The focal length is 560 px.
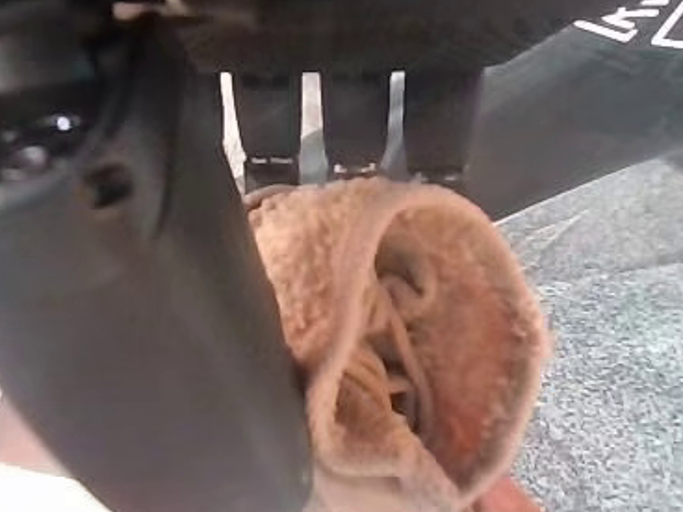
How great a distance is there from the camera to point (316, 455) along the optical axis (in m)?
0.09

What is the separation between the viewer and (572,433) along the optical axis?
0.47 m

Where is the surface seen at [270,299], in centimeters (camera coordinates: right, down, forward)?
(-1.0, 0.6, 7.7)

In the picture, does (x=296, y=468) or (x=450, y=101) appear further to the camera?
(x=450, y=101)

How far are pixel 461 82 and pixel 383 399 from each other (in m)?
0.06

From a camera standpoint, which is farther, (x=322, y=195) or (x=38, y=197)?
(x=322, y=195)

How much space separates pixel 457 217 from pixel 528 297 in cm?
2.2

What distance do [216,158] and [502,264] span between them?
0.06 meters

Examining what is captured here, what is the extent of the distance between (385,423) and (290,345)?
21 millimetres

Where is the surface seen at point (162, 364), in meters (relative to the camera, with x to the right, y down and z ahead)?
(-0.021, 0.012, 0.064)

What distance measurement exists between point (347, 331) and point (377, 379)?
0.58 inches

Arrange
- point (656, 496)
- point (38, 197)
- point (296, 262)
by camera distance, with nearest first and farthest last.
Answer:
1. point (38, 197)
2. point (296, 262)
3. point (656, 496)

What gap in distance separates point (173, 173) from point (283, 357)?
3.4cm

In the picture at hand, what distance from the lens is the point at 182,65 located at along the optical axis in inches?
2.29

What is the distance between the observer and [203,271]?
0.204ft

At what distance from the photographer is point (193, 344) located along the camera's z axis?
0.211 ft

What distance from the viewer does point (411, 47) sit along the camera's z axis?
67mm

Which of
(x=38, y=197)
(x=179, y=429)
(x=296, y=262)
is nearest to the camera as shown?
(x=38, y=197)

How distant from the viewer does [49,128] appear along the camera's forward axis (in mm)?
52

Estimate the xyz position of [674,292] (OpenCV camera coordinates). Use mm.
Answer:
(265, 28, 468)

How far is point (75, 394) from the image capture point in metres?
0.06

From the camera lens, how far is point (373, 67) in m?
0.07

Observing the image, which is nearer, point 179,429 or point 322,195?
point 179,429
